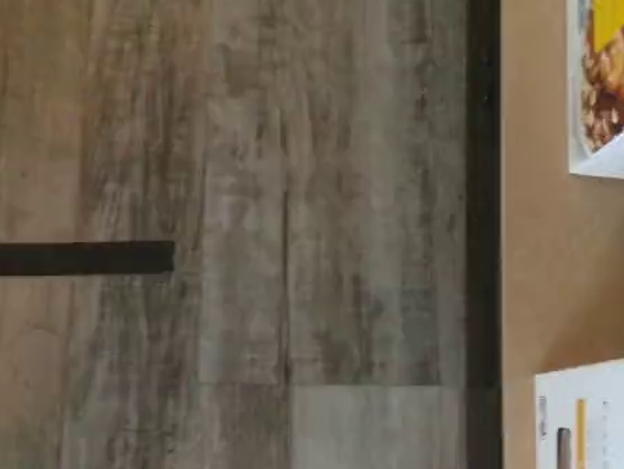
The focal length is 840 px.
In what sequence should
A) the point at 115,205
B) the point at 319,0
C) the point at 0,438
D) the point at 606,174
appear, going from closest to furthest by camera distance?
1. the point at 606,174
2. the point at 0,438
3. the point at 115,205
4. the point at 319,0

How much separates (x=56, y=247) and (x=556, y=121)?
27.8 centimetres

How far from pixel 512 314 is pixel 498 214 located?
0.051 metres

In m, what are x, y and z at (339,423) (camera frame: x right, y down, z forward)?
(0.015, 0.104, 0.462)

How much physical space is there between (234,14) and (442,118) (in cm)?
13.9

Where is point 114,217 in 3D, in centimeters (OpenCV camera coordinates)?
(-11.3, -1.0, 48.1)

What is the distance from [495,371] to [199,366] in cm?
16.6

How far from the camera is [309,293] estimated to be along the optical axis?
47.7 cm

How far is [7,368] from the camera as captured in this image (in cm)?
45.9

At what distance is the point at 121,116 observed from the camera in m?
0.495

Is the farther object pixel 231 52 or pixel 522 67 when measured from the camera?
pixel 231 52

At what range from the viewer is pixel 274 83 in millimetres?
504

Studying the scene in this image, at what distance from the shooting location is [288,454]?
0.456m

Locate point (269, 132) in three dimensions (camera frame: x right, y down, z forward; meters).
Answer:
(-0.025, -0.060, 0.497)

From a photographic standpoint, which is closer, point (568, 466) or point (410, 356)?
point (568, 466)

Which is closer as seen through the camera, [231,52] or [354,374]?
[354,374]

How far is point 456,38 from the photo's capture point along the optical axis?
517 mm

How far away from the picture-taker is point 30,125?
492 millimetres

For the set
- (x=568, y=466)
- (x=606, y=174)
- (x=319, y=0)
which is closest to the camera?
(x=568, y=466)

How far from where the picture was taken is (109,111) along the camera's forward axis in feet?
1.626

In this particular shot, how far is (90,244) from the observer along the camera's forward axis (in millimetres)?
477

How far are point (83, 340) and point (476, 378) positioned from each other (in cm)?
22.0

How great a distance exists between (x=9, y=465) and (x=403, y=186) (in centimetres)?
26.8
